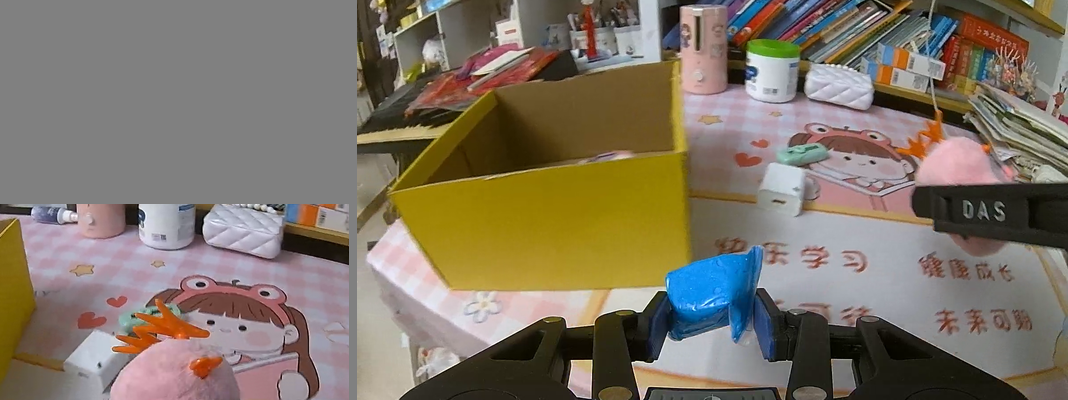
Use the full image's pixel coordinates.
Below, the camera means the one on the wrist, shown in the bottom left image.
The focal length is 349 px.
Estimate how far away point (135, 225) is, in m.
0.627
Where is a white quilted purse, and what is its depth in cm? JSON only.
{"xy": [243, 228], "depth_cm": 50.0}
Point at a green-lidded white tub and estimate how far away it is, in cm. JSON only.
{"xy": [166, 212], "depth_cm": 49.7}
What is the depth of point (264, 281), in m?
0.475
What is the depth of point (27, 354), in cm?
34.4
